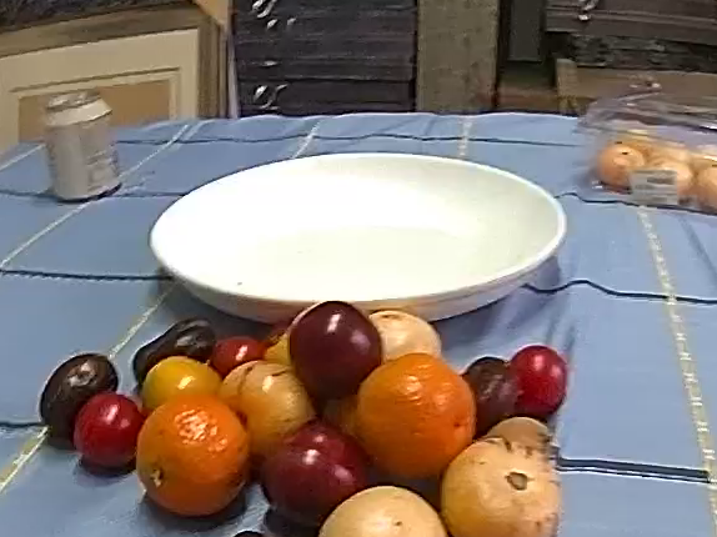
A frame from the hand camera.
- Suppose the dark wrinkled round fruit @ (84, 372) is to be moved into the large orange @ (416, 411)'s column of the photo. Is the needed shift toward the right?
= yes
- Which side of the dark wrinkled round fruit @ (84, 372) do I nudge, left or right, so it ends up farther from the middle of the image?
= right
